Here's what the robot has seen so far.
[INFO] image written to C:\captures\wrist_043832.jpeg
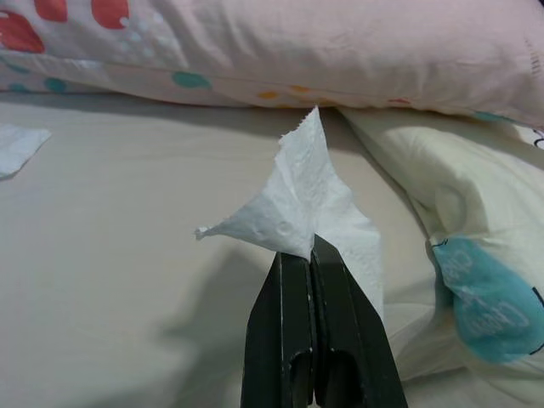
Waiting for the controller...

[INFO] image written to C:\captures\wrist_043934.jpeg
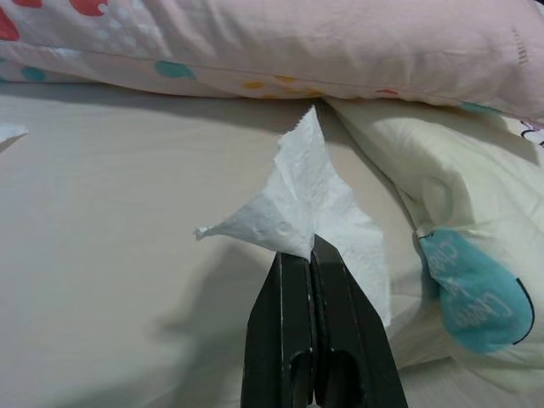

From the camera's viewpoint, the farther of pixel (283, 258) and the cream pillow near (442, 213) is the cream pillow near (442, 213).
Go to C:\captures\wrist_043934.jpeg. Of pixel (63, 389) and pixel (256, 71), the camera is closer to pixel (63, 389).
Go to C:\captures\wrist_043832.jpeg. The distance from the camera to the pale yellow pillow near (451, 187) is 26 cm.
